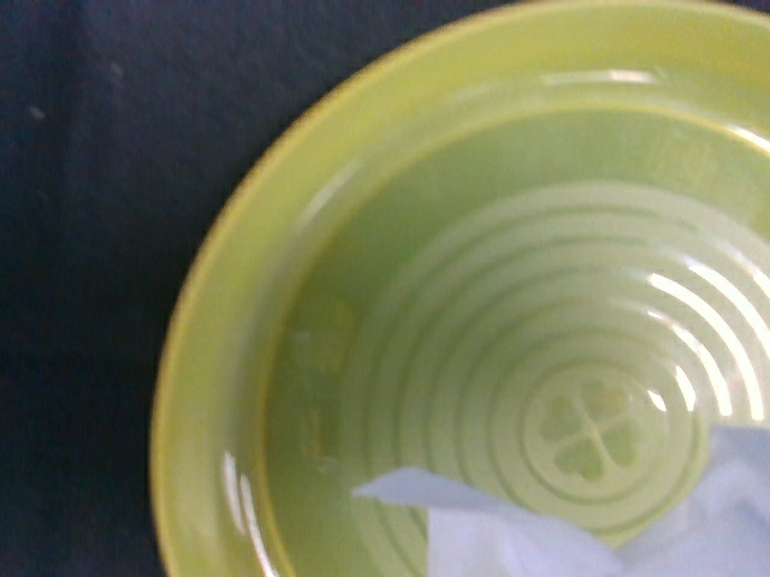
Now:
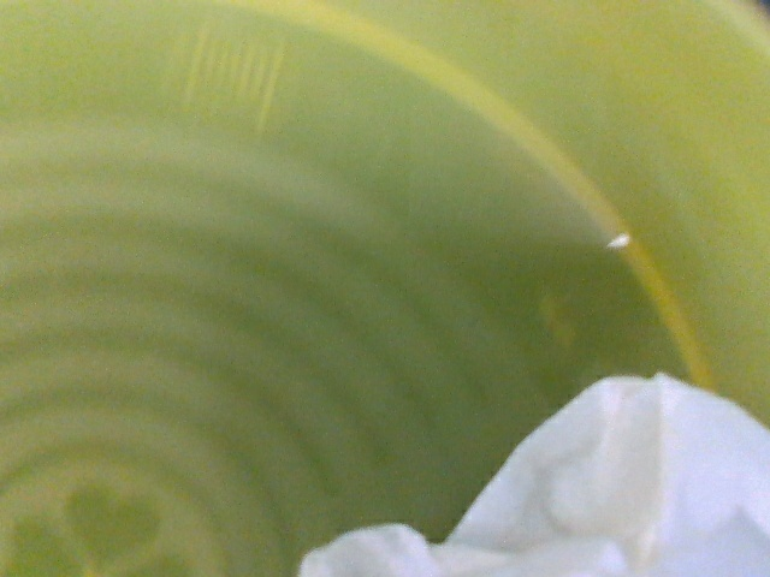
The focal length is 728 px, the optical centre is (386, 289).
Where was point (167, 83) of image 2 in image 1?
[642, 182]
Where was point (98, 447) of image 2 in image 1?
[595, 371]
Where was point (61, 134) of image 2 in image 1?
[583, 205]
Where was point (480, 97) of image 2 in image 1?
out of view
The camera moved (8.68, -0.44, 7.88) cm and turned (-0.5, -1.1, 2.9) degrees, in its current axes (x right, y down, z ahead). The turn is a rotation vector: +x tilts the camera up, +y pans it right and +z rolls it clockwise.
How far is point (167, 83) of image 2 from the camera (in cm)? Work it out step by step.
In image 1: (642, 182)
Lens distortion: small
Without the rotation = (642, 182) rotated by (0.5, 1.1, -2.9) degrees = (652, 161)
Parallax in x = 652 − 167 = 485 px
Pixels from centre = 652 − 386 = 266 px
Depth = (focal length × move right − pixels from centre × move ahead) ÷ parallax = (728 × 8.68 − 266 × 7.88) ÷ 485 = (6319.04 − 2096.08) ÷ 485 = 4222.96 ÷ 485 = 8.7 cm
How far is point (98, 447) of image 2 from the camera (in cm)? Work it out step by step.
In image 1: (595, 371)
Lens distortion: small
Without the rotation = (595, 371) rotated by (0.5, 1.1, -2.9) degrees = (614, 354)
Parallax in x = 614 − 98 = 516 px
Pixels from centre = 614 − 386 = 228 px
Depth = (focal length × move right − pixels from centre × move ahead) ÷ parallax = (728 × 8.68 − 228 × 7.88) ÷ 516 = (6319.04 − 1796.64) ÷ 516 = 4522.4 ÷ 516 = 8.8 cm
